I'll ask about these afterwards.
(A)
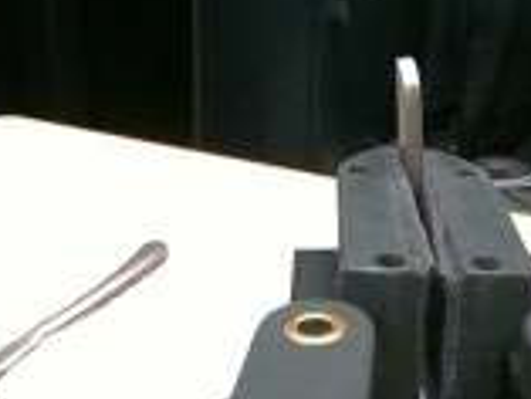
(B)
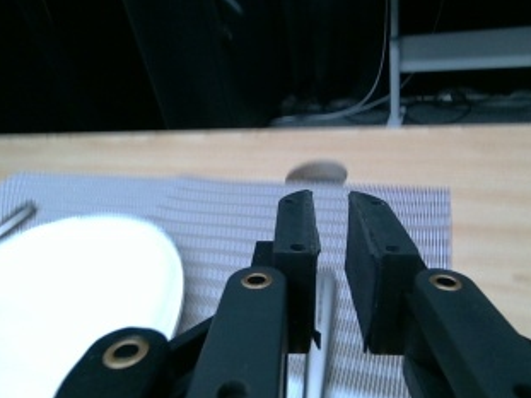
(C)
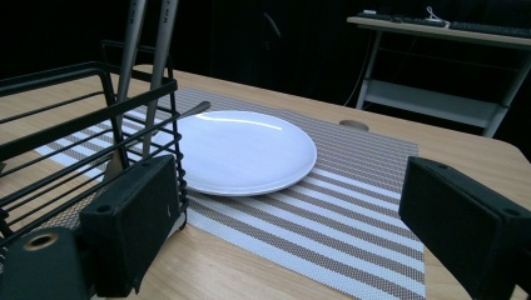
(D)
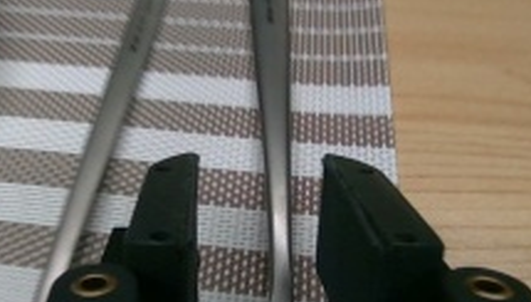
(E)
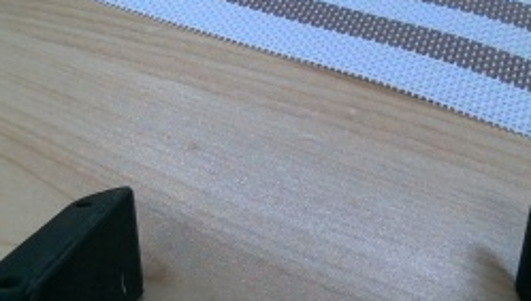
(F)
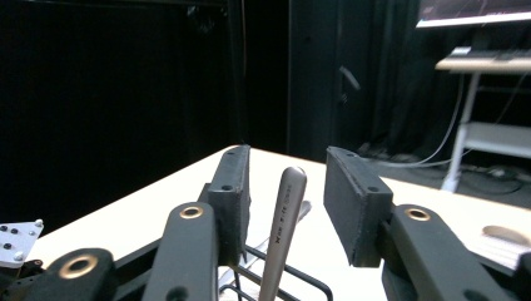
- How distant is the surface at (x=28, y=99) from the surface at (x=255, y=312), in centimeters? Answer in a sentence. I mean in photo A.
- Taking depth into account, the surface at (x=255, y=312) and the surface at (x=28, y=99) are 133.9 cm apart.
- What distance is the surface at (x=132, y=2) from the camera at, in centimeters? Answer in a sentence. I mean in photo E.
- The camera is separated from the surface at (x=132, y=2) by 14.9 cm.
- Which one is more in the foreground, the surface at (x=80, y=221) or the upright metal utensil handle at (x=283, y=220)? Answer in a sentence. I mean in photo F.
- Of the surface at (x=80, y=221) and the upright metal utensil handle at (x=283, y=220), the lower depth value goes to the upright metal utensil handle at (x=283, y=220).
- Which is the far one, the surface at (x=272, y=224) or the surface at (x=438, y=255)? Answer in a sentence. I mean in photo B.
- Depth comparison of the surface at (x=272, y=224) and the surface at (x=438, y=255): the farther is the surface at (x=272, y=224).
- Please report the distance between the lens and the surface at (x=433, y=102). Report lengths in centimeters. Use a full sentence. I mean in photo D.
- The distance between the camera and the surface at (x=433, y=102) comes out to 16.1 cm.
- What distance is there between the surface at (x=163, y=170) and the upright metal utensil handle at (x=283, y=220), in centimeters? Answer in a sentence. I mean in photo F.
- Taking depth into account, the surface at (x=163, y=170) and the upright metal utensil handle at (x=283, y=220) are 132.9 cm apart.
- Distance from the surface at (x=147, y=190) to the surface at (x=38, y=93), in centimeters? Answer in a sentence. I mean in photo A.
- The actual distance between the surface at (x=38, y=93) and the surface at (x=147, y=190) is close to 112.0 cm.
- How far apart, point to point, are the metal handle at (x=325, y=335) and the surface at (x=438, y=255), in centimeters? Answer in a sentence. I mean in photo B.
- The segment joining the metal handle at (x=325, y=335) and the surface at (x=438, y=255) has a length of 8.0 cm.
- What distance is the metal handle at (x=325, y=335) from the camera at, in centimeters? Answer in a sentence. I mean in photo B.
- The metal handle at (x=325, y=335) has a depth from the camera of 17.9 cm.
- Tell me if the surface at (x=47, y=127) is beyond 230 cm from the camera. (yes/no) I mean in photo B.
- no
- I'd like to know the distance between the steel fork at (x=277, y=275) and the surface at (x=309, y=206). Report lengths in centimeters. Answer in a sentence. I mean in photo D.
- The steel fork at (x=277, y=275) and the surface at (x=309, y=206) are 2.9 cm apart.
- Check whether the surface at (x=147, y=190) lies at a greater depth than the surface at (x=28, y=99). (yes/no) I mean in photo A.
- no
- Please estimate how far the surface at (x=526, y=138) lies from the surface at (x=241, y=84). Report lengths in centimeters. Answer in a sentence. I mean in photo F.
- Measured in 3D, the distance from the surface at (x=526, y=138) to the surface at (x=241, y=84) is 147.2 cm.
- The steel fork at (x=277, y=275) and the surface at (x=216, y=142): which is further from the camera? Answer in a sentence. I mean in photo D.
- From the camera's viewpoint, the farther of the steel fork at (x=277, y=275) and the surface at (x=216, y=142) is the surface at (x=216, y=142).
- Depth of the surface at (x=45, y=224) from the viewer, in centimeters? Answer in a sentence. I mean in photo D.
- The distance from the camera to the surface at (x=45, y=224) is 12.8 cm.
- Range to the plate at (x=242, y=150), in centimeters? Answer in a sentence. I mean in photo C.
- Measured from the camera, the plate at (x=242, y=150) is 35.4 cm away.
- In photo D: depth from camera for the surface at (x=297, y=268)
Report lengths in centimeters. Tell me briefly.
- The depth at the surface at (x=297, y=268) is 11.0 cm.
